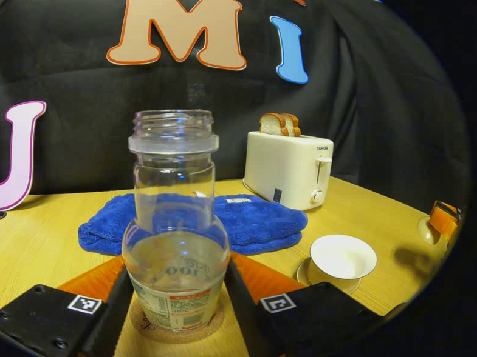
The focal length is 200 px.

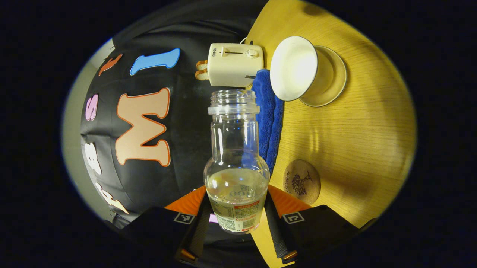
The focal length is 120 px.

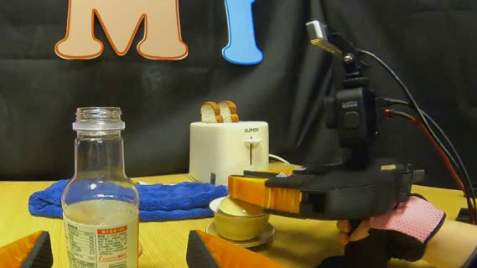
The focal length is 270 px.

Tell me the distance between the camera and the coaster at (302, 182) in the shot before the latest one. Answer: 154 millimetres
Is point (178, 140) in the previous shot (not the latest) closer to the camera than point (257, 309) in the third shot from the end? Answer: no
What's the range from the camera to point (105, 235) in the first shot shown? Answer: 188 millimetres
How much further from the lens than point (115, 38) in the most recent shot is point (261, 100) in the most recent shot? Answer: 275 millimetres
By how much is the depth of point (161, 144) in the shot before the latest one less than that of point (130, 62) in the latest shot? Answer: 175 millimetres
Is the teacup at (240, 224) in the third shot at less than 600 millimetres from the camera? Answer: yes
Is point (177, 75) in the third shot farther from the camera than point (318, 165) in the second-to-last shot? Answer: yes
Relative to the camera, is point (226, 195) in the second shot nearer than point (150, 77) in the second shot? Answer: yes
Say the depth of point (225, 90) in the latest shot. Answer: 754 millimetres
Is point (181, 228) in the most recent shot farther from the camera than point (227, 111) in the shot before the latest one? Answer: yes
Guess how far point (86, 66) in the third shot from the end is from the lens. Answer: 241 millimetres
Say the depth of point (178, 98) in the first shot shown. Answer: 383 millimetres
